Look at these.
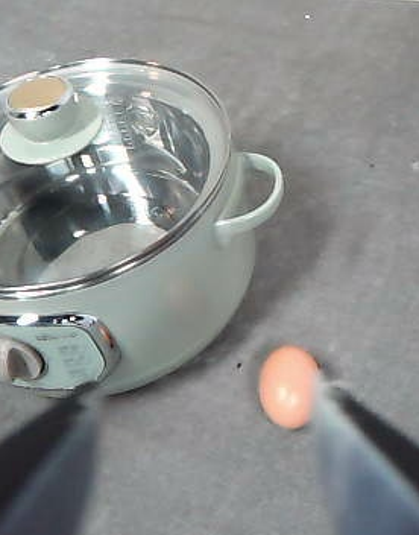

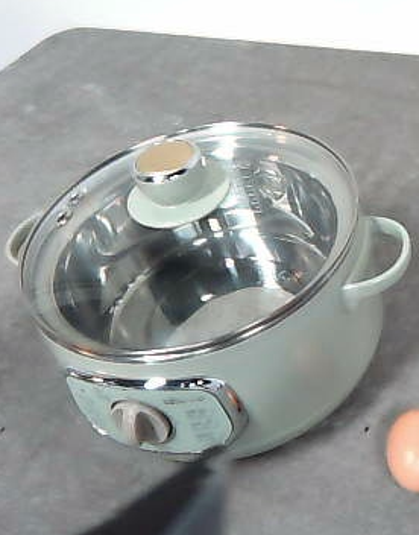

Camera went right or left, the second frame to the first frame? right
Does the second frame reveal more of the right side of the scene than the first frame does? no
